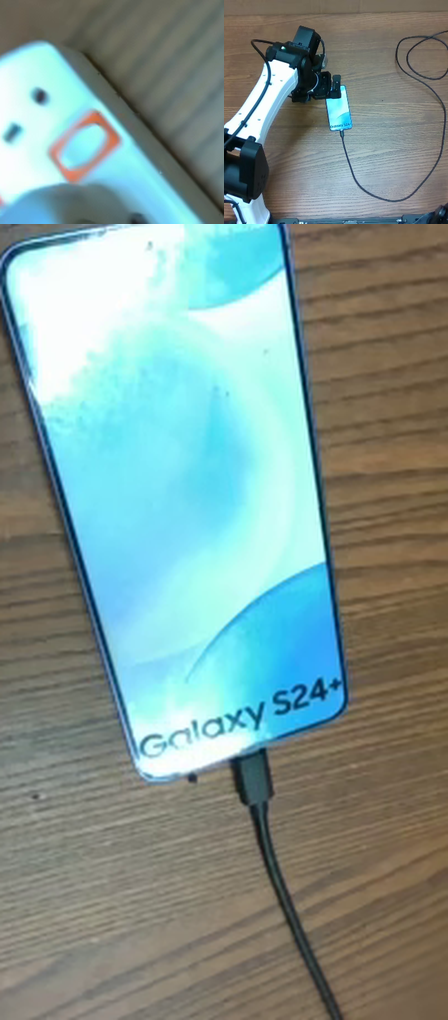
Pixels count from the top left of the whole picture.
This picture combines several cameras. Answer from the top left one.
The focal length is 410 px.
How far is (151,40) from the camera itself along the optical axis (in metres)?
0.144

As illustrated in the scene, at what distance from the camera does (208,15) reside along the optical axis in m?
0.132

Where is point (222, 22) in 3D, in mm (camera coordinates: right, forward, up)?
(36, 129, 29)

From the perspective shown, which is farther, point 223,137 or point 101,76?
point 101,76

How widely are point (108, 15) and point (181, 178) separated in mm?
67

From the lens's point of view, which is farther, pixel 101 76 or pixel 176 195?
pixel 101 76

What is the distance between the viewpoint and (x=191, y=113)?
13.4cm

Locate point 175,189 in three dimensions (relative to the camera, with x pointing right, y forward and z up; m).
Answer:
(0.019, 0.117, -0.023)

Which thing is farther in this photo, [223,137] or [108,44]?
[108,44]

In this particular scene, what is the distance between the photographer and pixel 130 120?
13.7cm

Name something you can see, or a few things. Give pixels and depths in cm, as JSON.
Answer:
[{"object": "socket", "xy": [16, 118], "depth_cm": 14.6}]

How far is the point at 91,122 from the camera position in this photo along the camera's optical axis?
13.2 centimetres

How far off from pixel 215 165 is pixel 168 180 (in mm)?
20

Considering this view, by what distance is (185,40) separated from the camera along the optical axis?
136 millimetres

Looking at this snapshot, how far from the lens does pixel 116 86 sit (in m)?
0.152

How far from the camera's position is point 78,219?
101mm

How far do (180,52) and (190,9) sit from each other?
0.047 ft

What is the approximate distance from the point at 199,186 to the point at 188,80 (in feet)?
0.116
